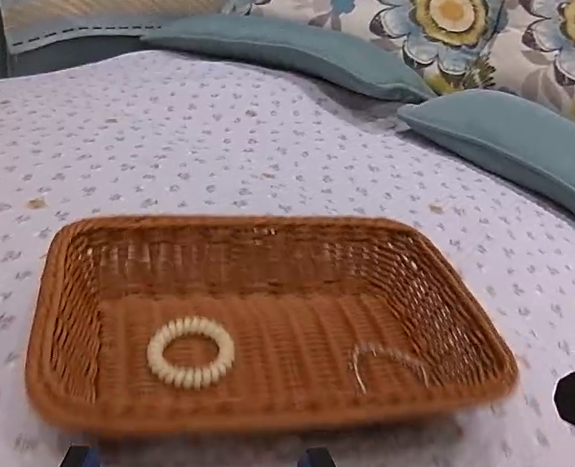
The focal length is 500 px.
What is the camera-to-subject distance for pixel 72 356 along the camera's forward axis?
26.2 cm

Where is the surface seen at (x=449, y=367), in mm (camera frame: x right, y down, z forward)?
(117, 89, 334)

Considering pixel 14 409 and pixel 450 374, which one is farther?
pixel 450 374

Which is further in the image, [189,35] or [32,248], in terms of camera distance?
[189,35]

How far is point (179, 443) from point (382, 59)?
84.0 centimetres

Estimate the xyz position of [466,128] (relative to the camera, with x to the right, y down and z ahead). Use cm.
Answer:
(29.7, -18.0, 78.5)

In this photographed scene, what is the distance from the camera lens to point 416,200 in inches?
24.93

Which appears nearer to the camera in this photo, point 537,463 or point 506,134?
point 537,463

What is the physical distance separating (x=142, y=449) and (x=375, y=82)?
0.762 meters

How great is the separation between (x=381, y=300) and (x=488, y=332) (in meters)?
0.112

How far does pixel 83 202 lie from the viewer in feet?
1.597

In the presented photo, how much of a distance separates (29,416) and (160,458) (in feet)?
0.271

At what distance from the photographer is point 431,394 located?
0.254 m

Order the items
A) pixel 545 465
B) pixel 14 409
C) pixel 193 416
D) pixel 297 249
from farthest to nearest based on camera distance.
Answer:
pixel 297 249 > pixel 545 465 > pixel 14 409 > pixel 193 416

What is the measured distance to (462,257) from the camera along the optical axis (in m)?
0.523

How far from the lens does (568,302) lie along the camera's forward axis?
0.497 meters

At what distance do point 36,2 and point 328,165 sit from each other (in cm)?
80.1

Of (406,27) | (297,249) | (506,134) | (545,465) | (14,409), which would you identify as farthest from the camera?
(406,27)

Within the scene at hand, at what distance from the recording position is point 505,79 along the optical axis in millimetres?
914

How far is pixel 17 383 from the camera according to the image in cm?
26.8

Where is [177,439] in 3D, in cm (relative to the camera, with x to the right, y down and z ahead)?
(-6.0, 11.5, 26.1)

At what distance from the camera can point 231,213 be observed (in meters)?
0.515

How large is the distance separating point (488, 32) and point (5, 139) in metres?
0.934
